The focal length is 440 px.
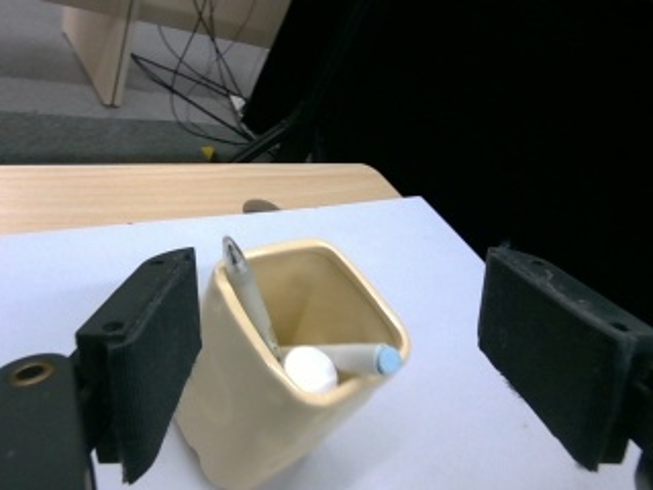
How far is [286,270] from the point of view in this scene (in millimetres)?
246

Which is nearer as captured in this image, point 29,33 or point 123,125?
point 123,125

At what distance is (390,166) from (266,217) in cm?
100.2

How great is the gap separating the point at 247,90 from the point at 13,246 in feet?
6.337

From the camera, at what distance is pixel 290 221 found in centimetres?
44.1

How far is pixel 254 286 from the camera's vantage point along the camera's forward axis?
0.200m

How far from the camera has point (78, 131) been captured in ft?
4.782

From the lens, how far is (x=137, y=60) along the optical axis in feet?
6.432

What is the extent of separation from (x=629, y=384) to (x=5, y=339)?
284mm

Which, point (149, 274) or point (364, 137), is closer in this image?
point (149, 274)

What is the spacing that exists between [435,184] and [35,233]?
1128 mm

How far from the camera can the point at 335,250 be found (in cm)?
24.7

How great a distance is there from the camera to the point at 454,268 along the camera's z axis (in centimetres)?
52.1

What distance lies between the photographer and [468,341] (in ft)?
1.423

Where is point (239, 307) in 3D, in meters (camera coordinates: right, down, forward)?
(-0.037, 0.026, 0.187)

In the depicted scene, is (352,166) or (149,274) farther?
(352,166)

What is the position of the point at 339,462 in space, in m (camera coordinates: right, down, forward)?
(0.008, 0.139, 0.282)
